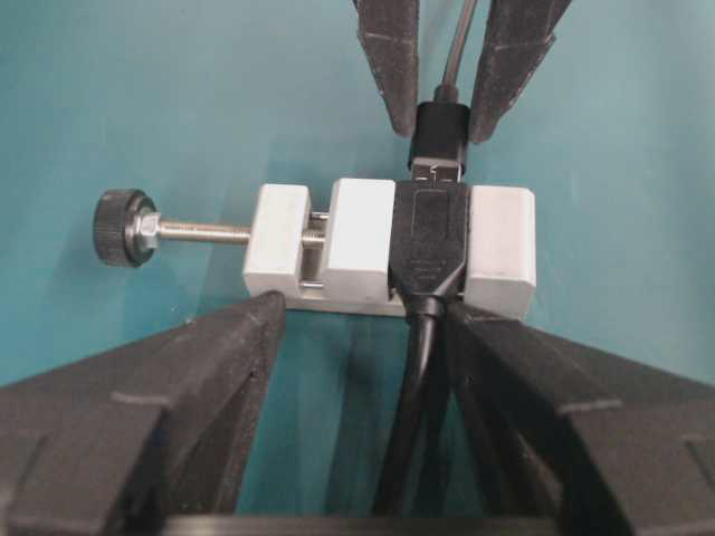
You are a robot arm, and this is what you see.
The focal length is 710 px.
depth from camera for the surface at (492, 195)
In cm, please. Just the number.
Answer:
15.6
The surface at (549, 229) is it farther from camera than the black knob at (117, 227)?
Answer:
Yep.
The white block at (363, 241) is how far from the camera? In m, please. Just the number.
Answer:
0.155
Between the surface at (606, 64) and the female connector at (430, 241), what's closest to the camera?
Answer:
female connector at (430, 241)
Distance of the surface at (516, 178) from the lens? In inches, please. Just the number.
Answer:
6.8
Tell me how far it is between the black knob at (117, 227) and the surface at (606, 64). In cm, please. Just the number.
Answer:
13.2
